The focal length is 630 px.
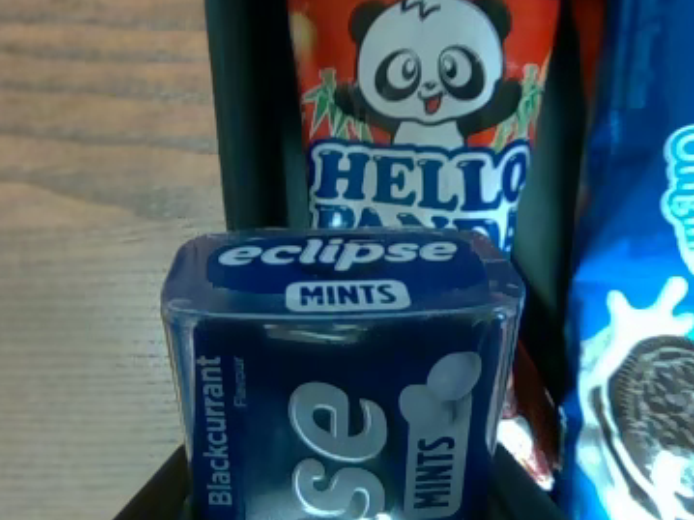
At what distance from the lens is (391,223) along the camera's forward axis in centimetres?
13.2

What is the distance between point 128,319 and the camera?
0.205 m

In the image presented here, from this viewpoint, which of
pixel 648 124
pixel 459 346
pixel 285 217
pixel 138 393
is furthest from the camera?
pixel 138 393

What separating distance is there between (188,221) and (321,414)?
0.137m

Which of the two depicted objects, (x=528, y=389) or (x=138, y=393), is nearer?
(x=528, y=389)

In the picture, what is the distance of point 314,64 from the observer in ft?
0.424

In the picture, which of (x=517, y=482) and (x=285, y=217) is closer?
(x=517, y=482)

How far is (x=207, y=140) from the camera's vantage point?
0.616 ft

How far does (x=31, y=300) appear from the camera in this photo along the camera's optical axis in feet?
0.668

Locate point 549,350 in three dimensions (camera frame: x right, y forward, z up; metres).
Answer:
(0.054, 0.169, -0.024)

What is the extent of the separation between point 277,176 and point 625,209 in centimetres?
7.2

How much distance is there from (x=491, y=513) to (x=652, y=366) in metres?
0.072

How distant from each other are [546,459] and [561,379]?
0.063 ft

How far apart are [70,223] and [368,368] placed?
0.159 meters

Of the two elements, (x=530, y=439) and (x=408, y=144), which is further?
(x=530, y=439)

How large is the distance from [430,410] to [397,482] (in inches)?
0.40

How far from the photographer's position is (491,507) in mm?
77

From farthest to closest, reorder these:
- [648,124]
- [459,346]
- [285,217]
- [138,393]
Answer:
[138,393]
[285,217]
[648,124]
[459,346]

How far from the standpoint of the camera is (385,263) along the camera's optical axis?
72 millimetres

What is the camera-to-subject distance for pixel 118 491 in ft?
0.731

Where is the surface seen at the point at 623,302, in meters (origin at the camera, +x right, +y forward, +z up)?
(0.058, 0.132, -0.009)

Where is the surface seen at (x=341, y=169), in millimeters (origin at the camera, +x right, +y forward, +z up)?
(-1, 133, 19)

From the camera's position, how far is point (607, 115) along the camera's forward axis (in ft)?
0.414
